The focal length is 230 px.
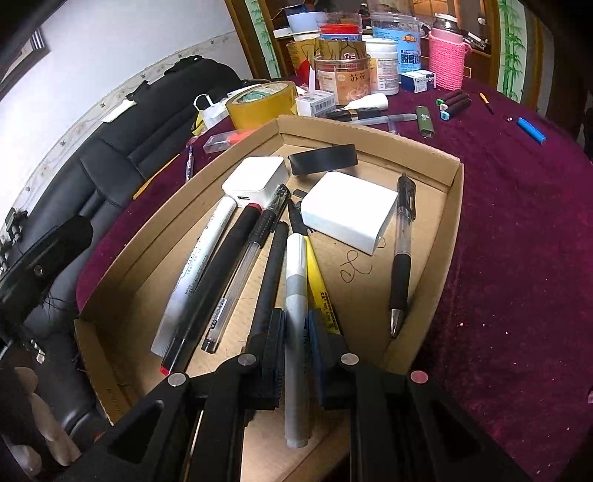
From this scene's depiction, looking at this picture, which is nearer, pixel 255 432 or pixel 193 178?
pixel 255 432

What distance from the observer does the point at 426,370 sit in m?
0.106

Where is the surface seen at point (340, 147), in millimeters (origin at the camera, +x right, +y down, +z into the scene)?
(37, -84, 160)

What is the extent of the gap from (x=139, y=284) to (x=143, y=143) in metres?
0.993

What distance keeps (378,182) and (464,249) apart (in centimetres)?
9.4

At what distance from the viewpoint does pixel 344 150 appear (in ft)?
0.527

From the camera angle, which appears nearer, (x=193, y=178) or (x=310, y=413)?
(x=310, y=413)

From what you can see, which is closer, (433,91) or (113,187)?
(433,91)

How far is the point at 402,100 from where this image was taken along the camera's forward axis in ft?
0.913

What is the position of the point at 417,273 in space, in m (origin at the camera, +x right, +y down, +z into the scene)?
(0.083, 0.012, 0.135)

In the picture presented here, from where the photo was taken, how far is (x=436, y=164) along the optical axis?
0.154 m

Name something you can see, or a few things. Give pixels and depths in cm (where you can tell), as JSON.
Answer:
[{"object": "black tape roll", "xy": [322, 158], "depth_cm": 16.4}, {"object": "white charger", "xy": [348, 211], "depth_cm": 14.0}, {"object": "grey marker", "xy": [297, 297], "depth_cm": 13.0}, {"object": "cardboard tray", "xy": [454, 208], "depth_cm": 12.4}, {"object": "black clear-barrelled pen", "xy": [402, 256]}]

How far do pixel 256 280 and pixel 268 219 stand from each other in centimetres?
4.9

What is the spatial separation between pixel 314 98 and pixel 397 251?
236 millimetres

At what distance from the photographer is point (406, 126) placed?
0.233 meters

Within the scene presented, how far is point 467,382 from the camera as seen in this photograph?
94 mm

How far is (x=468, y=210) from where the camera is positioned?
154 mm

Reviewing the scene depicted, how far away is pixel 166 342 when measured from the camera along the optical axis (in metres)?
0.131
